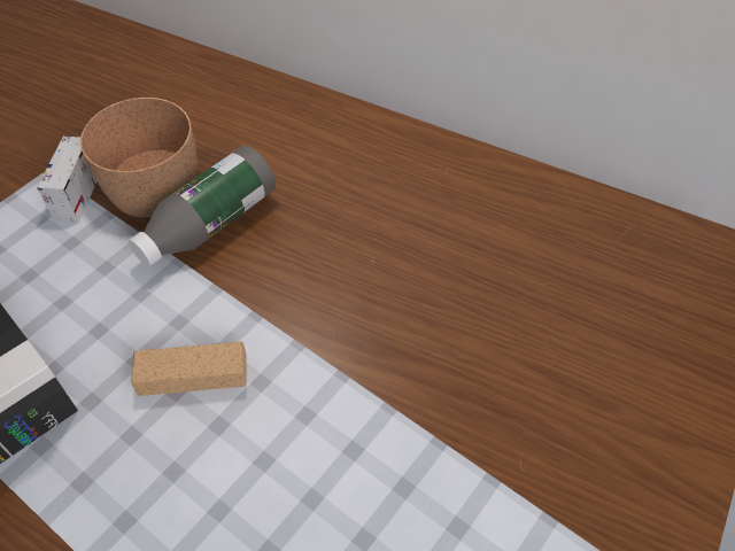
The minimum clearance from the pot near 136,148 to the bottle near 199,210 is 0.006 metres.
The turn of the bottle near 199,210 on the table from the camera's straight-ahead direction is 44°.
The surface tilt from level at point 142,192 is 86°.
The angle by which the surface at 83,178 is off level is 90°.
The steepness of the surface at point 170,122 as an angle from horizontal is 87°.
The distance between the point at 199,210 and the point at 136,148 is 0.148 metres.
